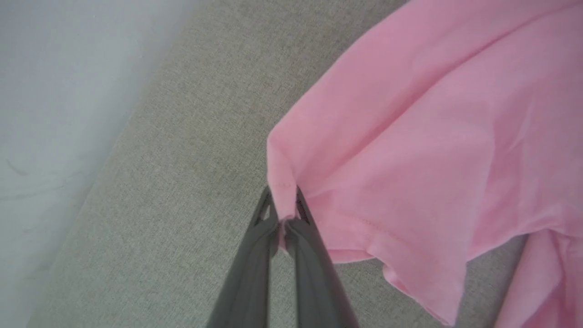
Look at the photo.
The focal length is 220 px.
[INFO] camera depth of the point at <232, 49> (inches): 6.8
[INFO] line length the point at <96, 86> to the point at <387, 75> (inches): 11.5
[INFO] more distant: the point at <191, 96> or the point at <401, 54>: point at <191, 96>
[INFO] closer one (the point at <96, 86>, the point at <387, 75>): point at <387, 75>
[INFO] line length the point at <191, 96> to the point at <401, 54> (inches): 6.0
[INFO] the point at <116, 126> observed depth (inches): 11.3
